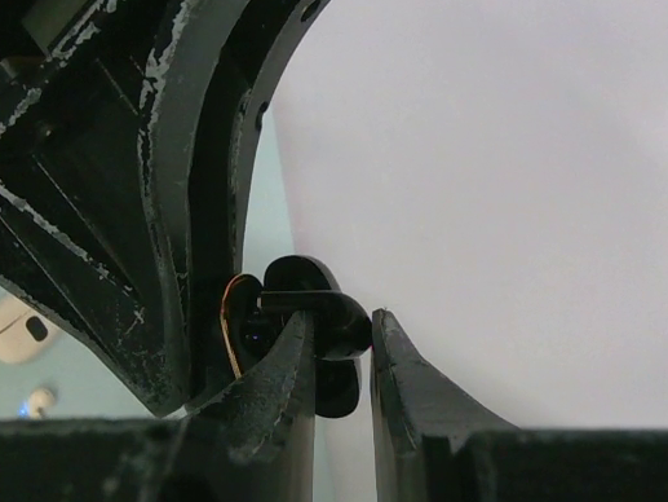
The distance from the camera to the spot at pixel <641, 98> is 58.1 centimetres.
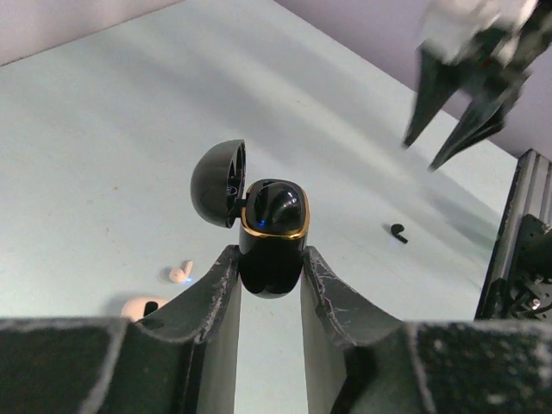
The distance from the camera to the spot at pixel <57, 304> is 35.5 centimetres.
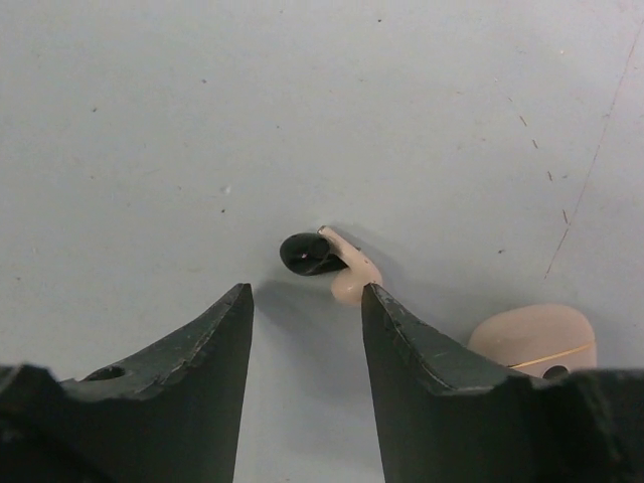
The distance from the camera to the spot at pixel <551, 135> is 18.4 centimetres.
